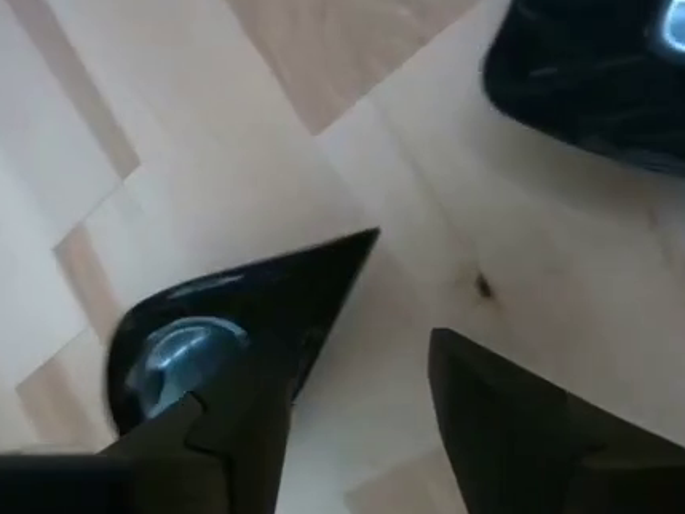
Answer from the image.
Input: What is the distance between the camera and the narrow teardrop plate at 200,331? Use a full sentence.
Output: Along the camera's viewing axis, the narrow teardrop plate at 200,331 is 12.4 cm out.
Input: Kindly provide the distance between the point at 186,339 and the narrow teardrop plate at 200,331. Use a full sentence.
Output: The real-world distance between the point at 186,339 and the narrow teardrop plate at 200,331 is approximately 0.5 cm.
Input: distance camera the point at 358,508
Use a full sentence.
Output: From the lens, the point at 358,508 is about 12.9 cm away.
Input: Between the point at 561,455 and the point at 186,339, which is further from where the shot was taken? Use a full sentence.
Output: Of the pair the point at 186,339 and the point at 561,455, the one farther out is the point at 186,339.
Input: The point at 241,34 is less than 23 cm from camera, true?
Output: yes
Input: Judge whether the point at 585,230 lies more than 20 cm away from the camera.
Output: no
